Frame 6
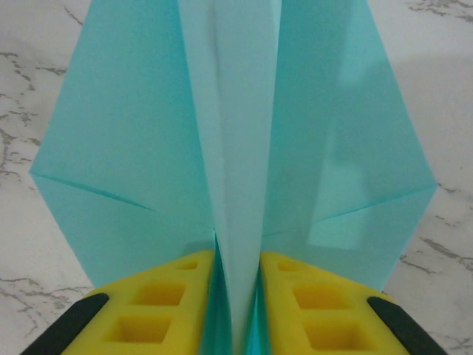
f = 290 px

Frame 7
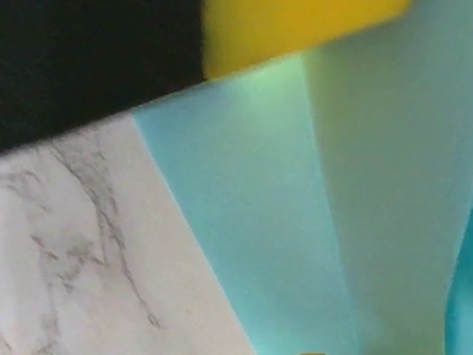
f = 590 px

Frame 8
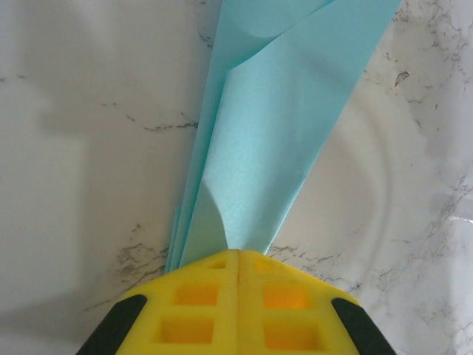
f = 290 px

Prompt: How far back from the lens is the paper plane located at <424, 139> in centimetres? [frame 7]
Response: 8.5 centimeters

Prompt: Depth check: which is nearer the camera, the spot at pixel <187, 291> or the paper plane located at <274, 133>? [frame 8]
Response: the spot at pixel <187, 291>

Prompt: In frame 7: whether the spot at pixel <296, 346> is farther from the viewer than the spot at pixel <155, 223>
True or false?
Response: false

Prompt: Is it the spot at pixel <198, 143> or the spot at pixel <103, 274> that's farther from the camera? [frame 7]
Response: the spot at pixel <103, 274>

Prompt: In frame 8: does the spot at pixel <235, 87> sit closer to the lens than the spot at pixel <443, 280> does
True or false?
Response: true

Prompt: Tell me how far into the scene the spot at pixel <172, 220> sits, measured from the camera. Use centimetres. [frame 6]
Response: 9.0 centimeters

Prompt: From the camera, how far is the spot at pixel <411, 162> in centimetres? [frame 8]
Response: 16.2 centimeters

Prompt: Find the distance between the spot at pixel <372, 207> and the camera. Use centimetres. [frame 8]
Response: 14.3 centimeters

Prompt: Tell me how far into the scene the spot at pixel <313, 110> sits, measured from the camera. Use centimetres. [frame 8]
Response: 10.2 centimeters

